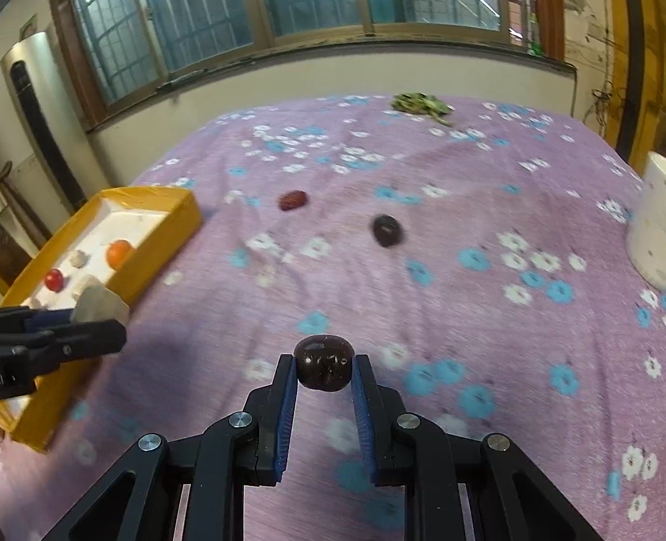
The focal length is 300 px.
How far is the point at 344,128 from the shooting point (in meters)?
0.445

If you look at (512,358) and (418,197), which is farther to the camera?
(418,197)

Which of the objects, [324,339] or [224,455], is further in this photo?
[324,339]

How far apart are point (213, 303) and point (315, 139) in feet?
1.026

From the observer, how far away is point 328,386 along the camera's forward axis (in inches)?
4.52

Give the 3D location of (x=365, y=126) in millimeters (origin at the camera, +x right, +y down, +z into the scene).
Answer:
(53, -230, 440)

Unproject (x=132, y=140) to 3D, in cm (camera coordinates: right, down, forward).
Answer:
(-121.0, -81.9, 141.0)

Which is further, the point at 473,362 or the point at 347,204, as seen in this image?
the point at 347,204

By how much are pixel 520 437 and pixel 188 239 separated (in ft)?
1.093

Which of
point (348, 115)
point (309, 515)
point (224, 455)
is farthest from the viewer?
point (348, 115)

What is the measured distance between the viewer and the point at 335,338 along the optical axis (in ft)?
0.413

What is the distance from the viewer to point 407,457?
0.065m

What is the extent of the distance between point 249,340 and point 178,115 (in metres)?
1.597

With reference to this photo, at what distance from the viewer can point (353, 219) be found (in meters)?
0.264

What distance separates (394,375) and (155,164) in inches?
23.24

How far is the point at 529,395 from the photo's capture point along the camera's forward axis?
0.447ft

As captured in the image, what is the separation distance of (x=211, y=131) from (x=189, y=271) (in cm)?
44.9

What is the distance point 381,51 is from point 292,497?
1.323m

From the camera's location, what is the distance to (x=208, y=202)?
13.39 inches

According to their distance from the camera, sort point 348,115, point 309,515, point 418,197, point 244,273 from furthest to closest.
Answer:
point 348,115 → point 418,197 → point 244,273 → point 309,515

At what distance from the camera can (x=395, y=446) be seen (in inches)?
2.74

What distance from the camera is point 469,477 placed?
2.34 inches

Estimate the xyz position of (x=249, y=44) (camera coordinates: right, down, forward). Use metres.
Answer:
(-0.390, -1.114, 1.113)
